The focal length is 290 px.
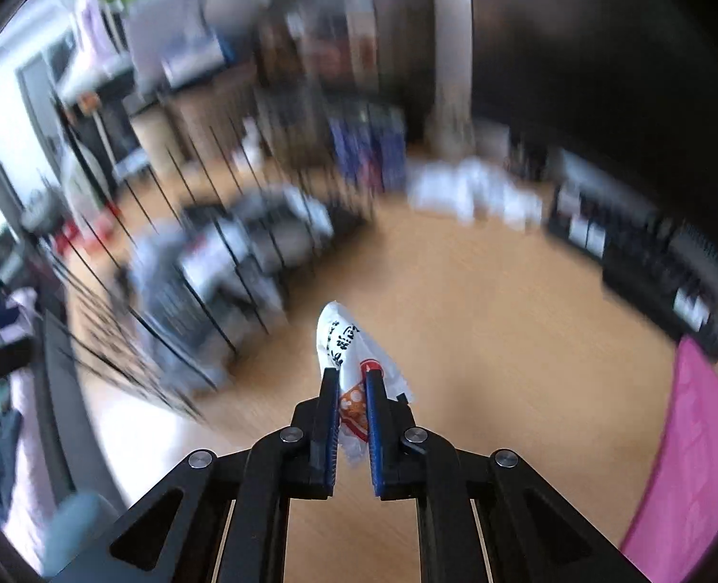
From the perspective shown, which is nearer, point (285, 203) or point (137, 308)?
point (137, 308)

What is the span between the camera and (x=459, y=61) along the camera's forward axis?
309 millimetres

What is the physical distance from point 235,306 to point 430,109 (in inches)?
16.04

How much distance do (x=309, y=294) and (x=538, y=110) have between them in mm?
265

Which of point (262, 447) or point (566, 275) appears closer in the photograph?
point (262, 447)

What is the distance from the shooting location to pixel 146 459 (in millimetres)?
161

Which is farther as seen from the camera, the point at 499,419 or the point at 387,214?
the point at 387,214

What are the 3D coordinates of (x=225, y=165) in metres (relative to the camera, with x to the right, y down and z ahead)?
(-0.230, -0.222, 0.441)

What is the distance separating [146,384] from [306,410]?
0.208 metres

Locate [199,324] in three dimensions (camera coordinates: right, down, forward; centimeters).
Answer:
(-10.9, 2.2, 18.0)

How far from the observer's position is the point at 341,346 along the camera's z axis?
12.3cm

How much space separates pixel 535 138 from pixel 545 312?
15.8cm

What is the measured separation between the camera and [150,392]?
0.197m

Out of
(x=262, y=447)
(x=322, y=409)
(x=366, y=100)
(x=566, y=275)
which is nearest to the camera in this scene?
(x=262, y=447)

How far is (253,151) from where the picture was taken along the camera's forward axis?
0.392 metres

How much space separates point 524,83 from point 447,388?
0.856 ft

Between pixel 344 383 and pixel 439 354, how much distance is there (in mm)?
111

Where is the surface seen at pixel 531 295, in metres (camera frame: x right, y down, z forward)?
(0.154, 0.002, 0.232)

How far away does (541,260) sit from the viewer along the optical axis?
10.08 inches

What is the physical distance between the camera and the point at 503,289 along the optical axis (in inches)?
9.35

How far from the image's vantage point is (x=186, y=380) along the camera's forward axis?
17.9 cm

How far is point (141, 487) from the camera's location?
0.473 feet

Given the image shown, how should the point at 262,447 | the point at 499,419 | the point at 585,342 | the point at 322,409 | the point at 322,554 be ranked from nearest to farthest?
the point at 262,447 < the point at 322,409 < the point at 322,554 < the point at 499,419 < the point at 585,342
